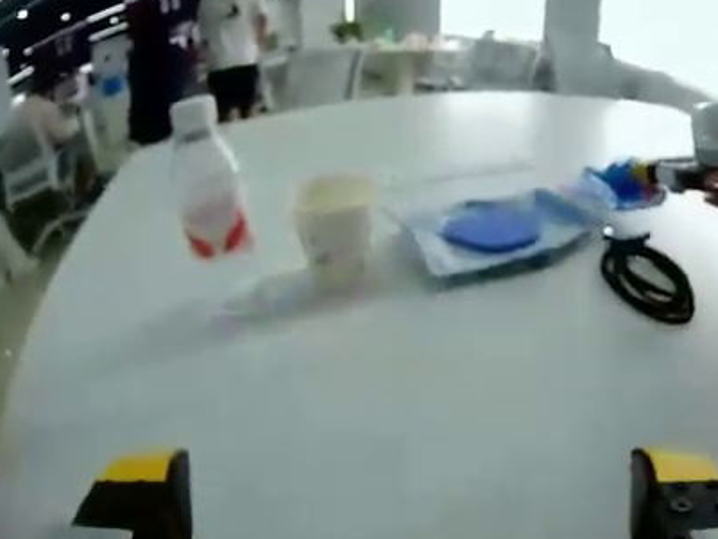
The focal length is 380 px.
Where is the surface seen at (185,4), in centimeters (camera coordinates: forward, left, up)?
(213.7, 138.2, 200.2)

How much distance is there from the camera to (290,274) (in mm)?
350

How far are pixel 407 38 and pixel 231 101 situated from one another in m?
1.765

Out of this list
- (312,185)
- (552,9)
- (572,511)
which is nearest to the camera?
(572,511)

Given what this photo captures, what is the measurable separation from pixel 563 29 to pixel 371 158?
2.888m

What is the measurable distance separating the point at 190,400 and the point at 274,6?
596.0 cm

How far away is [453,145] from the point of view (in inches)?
24.56

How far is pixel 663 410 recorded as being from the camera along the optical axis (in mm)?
187

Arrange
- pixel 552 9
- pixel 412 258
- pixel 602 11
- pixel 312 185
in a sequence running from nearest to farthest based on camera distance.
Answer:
pixel 312 185
pixel 412 258
pixel 602 11
pixel 552 9

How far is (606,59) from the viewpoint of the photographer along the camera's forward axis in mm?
1260

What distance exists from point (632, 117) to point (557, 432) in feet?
4.131

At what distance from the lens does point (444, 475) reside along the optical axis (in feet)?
0.607

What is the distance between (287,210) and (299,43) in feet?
17.716

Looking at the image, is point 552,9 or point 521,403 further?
point 552,9

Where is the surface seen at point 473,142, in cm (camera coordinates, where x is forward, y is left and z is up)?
(63.9, -20.1, 23.3)

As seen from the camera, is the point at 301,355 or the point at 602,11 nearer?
the point at 301,355

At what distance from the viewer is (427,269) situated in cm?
34.0

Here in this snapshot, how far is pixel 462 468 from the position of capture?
0.613 feet

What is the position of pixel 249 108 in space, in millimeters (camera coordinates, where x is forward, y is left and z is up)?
(2323, 754, 1078)

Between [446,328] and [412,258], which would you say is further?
[412,258]

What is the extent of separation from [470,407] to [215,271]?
0.898ft

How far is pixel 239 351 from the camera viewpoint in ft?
0.907

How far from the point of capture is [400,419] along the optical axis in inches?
8.62
